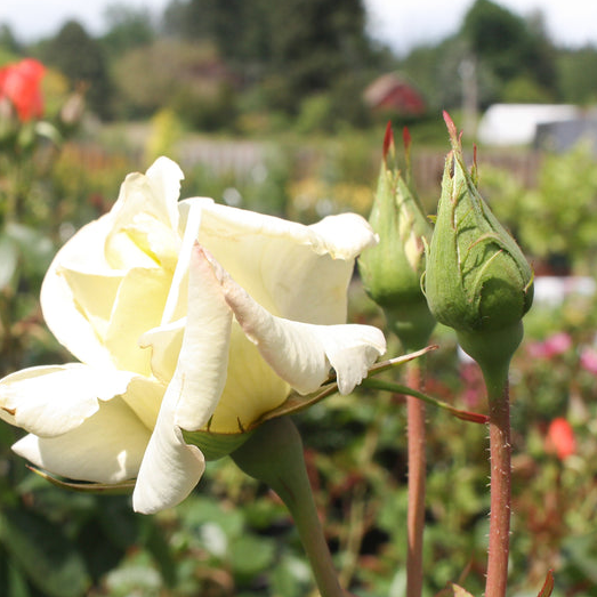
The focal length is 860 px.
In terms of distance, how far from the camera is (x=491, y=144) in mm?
18877

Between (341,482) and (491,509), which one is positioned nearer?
(491,509)

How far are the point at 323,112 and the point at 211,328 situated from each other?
69.8ft

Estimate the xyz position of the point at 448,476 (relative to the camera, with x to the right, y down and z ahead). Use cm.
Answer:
(31, 37, 178)

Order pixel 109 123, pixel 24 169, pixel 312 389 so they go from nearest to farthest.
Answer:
pixel 312 389, pixel 24 169, pixel 109 123

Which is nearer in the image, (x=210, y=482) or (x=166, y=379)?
(x=166, y=379)

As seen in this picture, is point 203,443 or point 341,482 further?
point 341,482

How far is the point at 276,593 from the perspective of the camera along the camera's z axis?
1.33 meters

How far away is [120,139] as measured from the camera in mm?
13846

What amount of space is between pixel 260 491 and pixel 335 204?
167 inches

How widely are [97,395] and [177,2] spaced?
42739 mm

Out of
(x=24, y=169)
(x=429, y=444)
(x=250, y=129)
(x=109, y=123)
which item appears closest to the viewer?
(x=24, y=169)

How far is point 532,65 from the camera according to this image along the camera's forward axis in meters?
28.1

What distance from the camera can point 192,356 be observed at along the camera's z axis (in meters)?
0.22

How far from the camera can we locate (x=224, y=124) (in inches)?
855

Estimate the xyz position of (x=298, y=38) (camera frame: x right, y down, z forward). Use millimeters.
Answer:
(-3, -7772, 26245)

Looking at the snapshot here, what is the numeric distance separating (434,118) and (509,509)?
1788 cm

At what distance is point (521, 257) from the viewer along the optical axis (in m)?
0.25

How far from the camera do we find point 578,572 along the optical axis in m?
1.16

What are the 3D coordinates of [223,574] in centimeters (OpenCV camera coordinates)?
(-12, 44, 136)

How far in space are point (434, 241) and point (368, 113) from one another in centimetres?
2189

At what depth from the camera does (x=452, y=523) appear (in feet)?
5.41

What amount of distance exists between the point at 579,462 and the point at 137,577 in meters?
0.73
